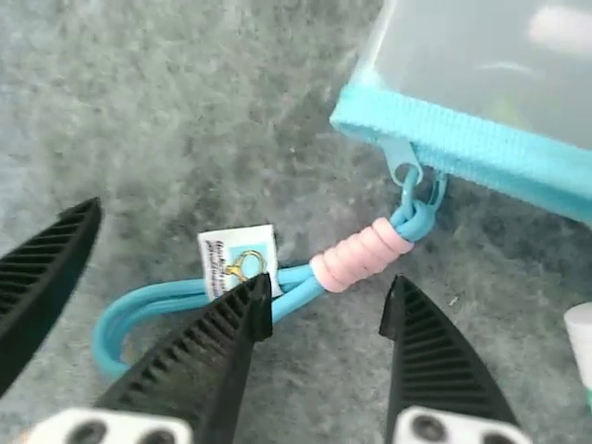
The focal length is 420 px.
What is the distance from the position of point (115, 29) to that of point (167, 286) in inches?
4.22

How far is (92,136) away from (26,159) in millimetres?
37

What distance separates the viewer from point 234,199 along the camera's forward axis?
0.163m

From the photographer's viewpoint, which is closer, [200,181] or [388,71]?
[388,71]

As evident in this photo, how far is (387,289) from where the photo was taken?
0.151 metres

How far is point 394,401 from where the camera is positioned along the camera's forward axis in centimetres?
8.3

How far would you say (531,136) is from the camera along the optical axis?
0.345 feet

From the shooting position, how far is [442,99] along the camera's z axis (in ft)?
0.453

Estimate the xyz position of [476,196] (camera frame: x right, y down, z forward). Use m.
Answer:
(0.058, -0.009, 0.141)

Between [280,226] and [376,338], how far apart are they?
0.055 metres

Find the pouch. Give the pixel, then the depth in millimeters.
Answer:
(462, 65), 136 millimeters

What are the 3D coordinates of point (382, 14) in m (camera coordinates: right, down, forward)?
(0.026, -0.070, 0.142)

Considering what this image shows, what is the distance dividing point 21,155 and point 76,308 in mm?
73

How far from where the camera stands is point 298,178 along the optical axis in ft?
0.512

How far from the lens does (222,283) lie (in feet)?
0.545

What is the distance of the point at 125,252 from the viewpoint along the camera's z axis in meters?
0.178

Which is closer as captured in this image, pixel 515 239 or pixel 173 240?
pixel 515 239

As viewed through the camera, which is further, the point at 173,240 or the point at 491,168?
the point at 173,240
